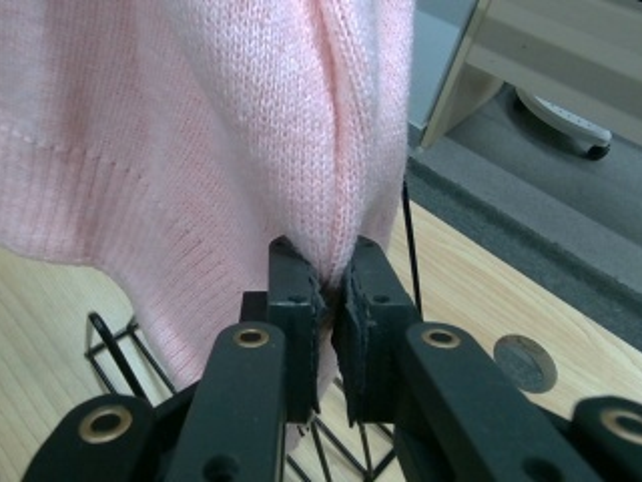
[request] Estimate the distance that separates the surface at (536, 87) and the beanie located at (161, 129). A rough figure will do.
[reply] approximately 1306 mm
[request] State how much farther from the camera the surface at (612, 171) is than the surface at (175, 193). A rough figure will do.
[reply] approximately 1448 mm
[request] closer to camera: the beanie located at (161, 129) or the surface at (193, 310)?
[reply] the beanie located at (161, 129)
[request] Is the surface at (448, 157) less than 4000 mm out from the lens? Yes or no?
[reply] yes
[request] Give the depth of the surface at (536, 87) relative to the camera. A rough figure will do.
[reply] approximately 1218 mm
[request] Is the surface at (616, 244) in excess of 3000 mm from the lens? Yes or no?
[reply] no
[request] Straight-line distance, the surface at (193, 310) to the surface at (287, 258)? A rough figure will do.
[reply] approximately 88 mm
[request] Give the depth of the surface at (287, 258) relative to the camera. A rough figure will do.
[reply] approximately 93 mm
